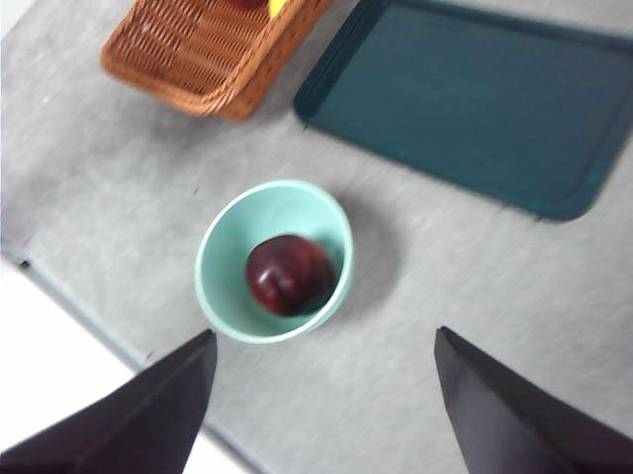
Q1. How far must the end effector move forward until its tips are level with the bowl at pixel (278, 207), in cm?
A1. 23.6cm

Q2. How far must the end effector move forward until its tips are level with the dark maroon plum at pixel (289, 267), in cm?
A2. 17.2cm

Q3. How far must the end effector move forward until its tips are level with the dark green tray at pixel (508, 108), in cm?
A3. 25.9cm

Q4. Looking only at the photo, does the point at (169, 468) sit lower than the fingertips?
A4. yes

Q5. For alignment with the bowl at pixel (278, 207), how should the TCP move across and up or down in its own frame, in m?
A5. left 0.037m; down 0.036m

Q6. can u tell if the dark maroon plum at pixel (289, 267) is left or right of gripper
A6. left

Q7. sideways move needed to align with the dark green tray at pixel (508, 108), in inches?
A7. right 5.7in

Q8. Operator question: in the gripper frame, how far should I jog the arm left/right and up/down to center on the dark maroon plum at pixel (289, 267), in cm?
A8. left 2.5cm; down 5.8cm

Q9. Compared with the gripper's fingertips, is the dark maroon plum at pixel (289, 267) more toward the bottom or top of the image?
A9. top

